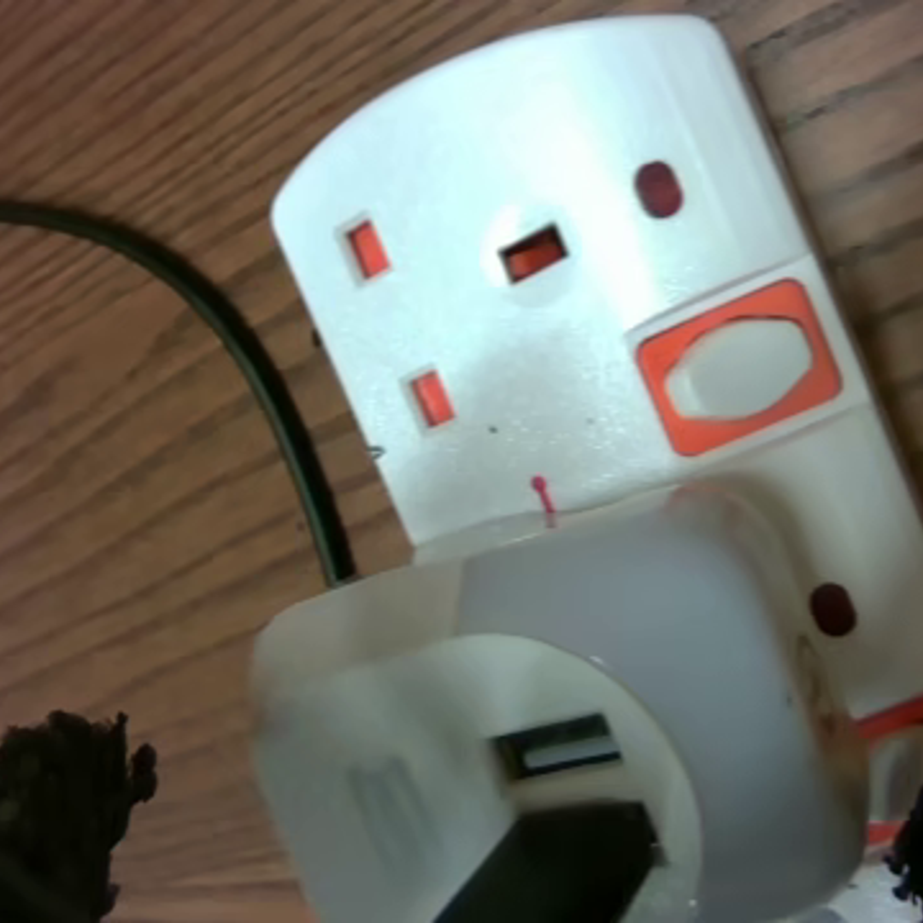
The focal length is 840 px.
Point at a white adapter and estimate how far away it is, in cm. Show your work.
Location: (537, 226)
Edges: (261, 633), (867, 389)
Apparent size = sqrt((867 - 261)**2 + (633 - 389)**2) = 653 px
True size ~ 7.9 cm
Depth = focal length * true size / apparent size = 840 * 7.9 / 653 = 10.2 cm
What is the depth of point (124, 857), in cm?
20.3
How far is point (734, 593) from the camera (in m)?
0.077
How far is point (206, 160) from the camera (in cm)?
15.1
